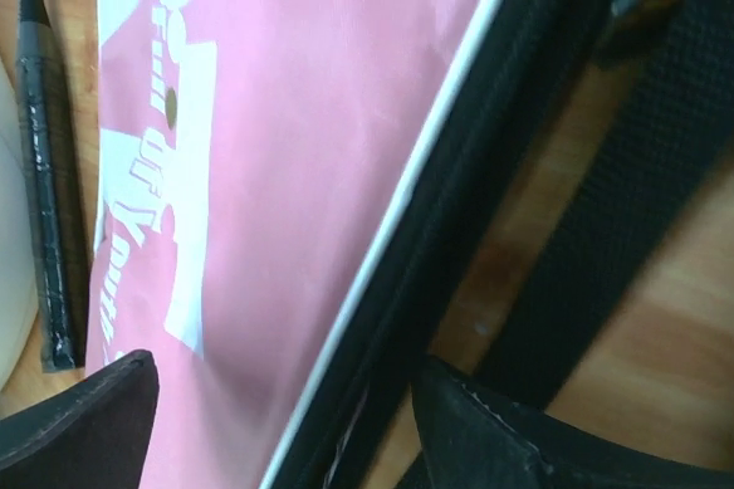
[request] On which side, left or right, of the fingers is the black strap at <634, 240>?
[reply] Right
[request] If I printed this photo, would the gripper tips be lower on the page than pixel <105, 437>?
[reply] No
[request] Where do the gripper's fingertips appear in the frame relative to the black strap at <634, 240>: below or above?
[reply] Below
